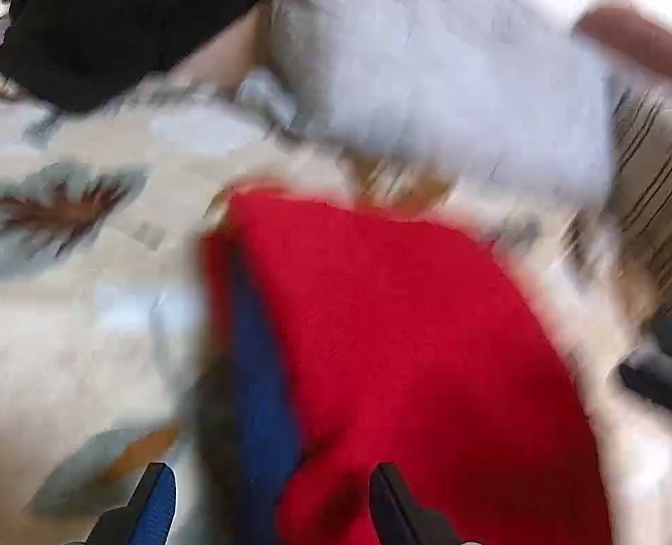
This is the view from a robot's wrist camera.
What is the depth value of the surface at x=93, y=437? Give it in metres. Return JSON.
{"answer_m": 0.133}

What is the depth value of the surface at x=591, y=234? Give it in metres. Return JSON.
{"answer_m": 0.506}

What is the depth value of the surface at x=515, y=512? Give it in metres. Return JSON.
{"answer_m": 0.141}

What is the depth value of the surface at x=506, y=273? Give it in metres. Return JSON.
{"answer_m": 0.257}

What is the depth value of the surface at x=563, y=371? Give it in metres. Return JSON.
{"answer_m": 0.208}

